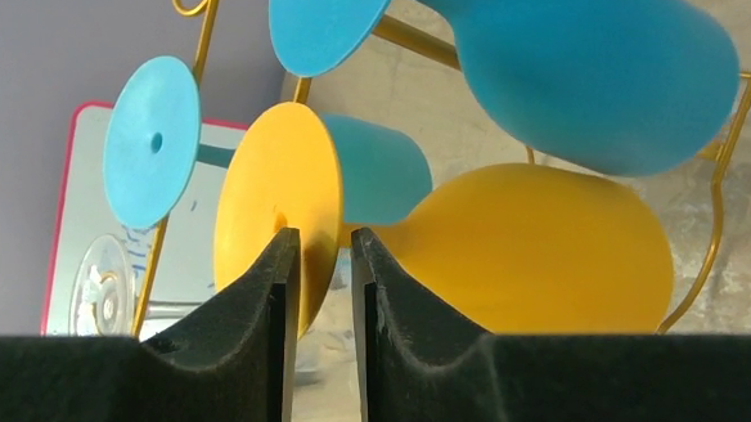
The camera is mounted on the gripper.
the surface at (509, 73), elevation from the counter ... 266 mm
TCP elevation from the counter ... 335 mm
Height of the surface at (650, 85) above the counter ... 227 mm
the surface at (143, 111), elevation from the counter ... 342 mm
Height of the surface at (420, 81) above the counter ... 0 mm
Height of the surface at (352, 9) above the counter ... 338 mm
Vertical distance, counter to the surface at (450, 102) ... 0 mm
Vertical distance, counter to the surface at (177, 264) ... 144 mm
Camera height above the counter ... 430 mm
